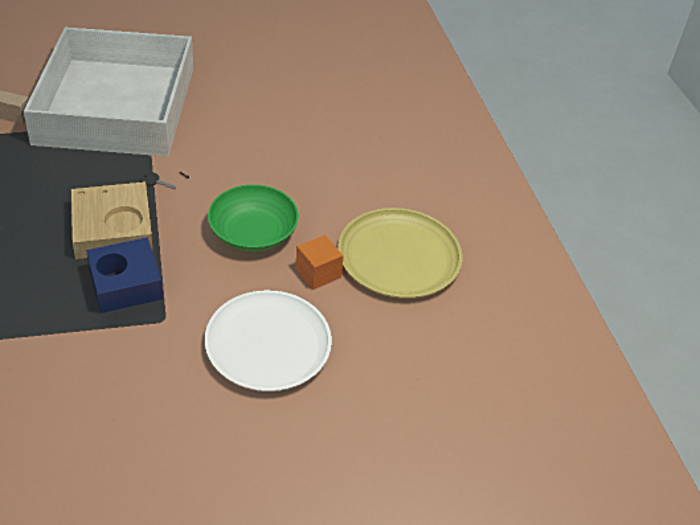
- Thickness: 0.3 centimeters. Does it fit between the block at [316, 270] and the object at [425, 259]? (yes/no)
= Yes
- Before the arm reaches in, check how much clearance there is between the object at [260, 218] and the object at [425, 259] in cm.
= 5.7
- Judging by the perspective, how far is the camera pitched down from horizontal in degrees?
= 46
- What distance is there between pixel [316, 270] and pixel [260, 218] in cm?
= 14.3
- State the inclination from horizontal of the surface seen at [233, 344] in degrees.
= 0
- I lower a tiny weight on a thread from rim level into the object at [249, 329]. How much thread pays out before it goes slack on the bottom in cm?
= 1.2
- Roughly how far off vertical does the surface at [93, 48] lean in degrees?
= 0
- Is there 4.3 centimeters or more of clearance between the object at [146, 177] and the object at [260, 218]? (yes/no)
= Yes
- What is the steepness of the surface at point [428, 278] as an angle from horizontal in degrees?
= 1
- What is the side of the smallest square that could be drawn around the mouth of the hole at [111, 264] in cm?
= 3.8
